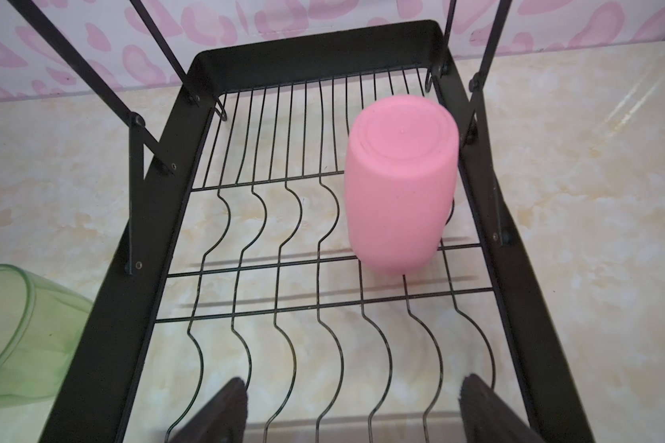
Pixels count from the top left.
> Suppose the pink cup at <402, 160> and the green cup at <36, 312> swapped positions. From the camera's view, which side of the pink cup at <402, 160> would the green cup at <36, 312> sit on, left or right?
right
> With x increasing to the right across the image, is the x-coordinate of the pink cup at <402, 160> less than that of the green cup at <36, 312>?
no
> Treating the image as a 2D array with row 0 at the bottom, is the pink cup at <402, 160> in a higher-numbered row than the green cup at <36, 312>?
yes
